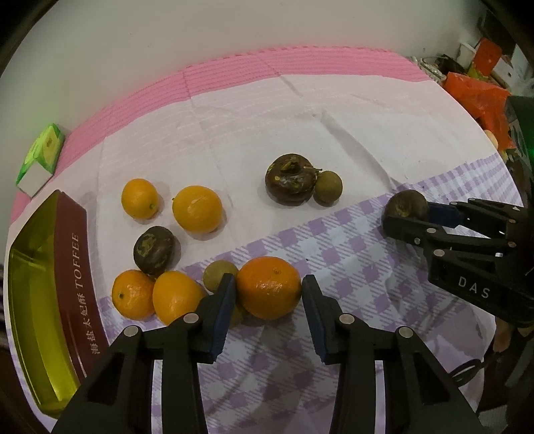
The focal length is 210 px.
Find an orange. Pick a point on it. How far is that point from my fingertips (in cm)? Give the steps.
Where the fingertips would meet: at (267, 279), depth ≈ 13.1 cm
Orange: at (267, 280), depth ≈ 11.0 cm
Ahead = object depth − fingertip depth = 11.0 − 13.1 = -2.1 cm
Right of the fingertips ≈ 0.0 cm
Down from the fingertips ≈ -0.5 cm
Total distance = √(ahead² + right² + down²) = √((-2.1)² + 0.0² + (-0.5)²) = 2.2 cm
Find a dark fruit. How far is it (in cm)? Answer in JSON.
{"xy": [154, 247], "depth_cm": 13.3}
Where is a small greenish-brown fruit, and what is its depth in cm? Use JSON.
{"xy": [214, 273], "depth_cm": 12.8}
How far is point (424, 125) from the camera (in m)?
0.228
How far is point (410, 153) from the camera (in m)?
0.198
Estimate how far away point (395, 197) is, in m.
0.150
